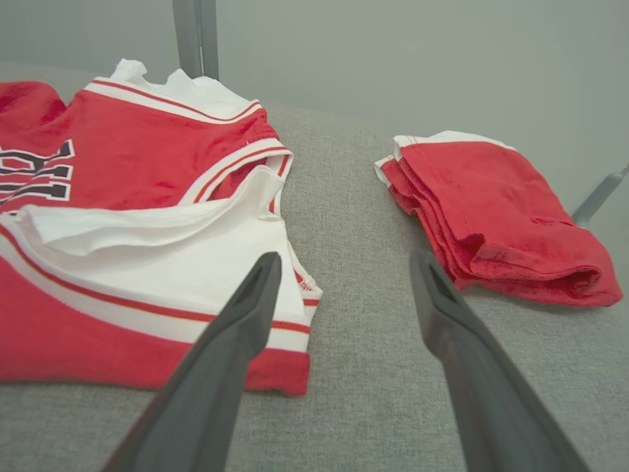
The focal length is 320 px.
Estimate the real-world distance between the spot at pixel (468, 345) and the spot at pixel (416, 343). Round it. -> 12 cm or so.
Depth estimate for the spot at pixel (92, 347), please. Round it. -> Around 14 cm.
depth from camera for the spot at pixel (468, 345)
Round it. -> Estimated at 7 cm.
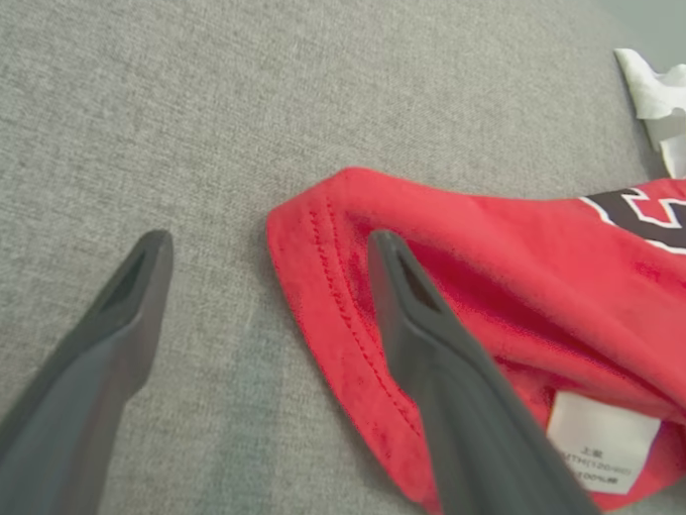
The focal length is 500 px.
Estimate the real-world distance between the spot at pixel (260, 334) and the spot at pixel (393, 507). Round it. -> 6 cm or so.
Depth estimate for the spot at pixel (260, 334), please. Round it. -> Around 13 cm.
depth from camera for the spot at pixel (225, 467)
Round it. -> Estimated at 12 cm.
